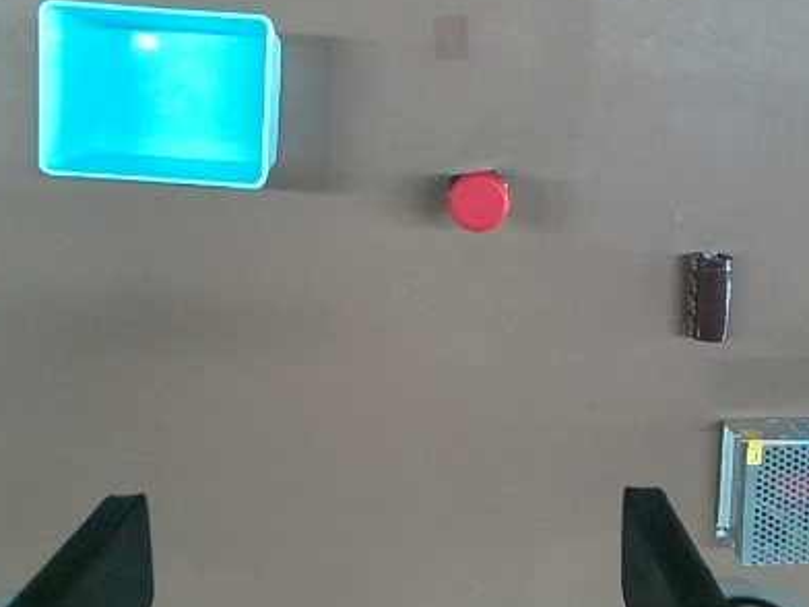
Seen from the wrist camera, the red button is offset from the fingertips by 34mm to the right.
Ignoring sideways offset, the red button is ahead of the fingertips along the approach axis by 346mm.
